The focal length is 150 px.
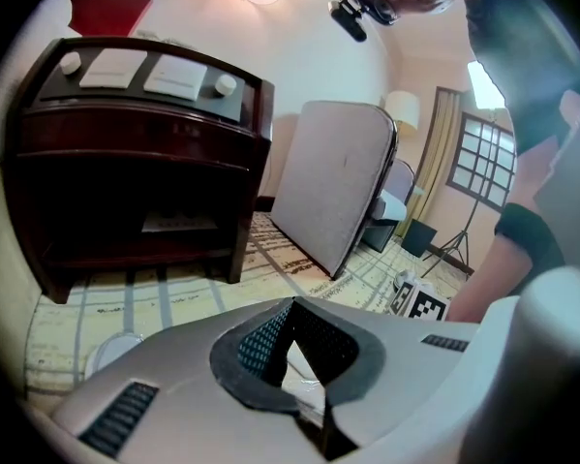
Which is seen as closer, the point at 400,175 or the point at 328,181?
the point at 328,181

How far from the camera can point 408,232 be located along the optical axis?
123.8cm

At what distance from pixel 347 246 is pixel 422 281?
0.77 m

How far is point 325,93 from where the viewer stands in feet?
2.55

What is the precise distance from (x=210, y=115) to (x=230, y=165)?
0.308ft

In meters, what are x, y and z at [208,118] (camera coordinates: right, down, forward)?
(-0.133, -0.182, 0.181)

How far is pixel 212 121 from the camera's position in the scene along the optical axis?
18.6 cm

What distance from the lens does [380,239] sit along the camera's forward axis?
3.099 feet

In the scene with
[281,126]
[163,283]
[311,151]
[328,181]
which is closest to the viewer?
[163,283]

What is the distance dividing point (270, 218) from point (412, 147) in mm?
2018

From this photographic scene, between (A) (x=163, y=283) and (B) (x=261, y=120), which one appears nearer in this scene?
(B) (x=261, y=120)

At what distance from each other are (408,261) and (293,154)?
3.852ft

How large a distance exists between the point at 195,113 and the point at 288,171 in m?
0.59

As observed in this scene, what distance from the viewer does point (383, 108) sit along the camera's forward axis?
1.30 m

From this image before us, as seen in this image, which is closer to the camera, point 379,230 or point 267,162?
point 267,162

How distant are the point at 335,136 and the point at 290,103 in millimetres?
482

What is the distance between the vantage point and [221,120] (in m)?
0.20

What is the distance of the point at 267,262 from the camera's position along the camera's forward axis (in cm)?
53.0

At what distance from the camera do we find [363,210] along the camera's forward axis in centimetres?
43.6

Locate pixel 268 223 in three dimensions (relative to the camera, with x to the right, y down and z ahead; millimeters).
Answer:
(-124, -50, 847)

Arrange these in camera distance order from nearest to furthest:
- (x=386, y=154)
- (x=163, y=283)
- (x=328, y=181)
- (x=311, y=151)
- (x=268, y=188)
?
(x=163, y=283), (x=386, y=154), (x=328, y=181), (x=311, y=151), (x=268, y=188)

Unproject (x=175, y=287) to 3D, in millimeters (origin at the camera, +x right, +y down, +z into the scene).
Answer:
(-284, 141, 304)

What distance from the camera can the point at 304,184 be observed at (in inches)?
24.79
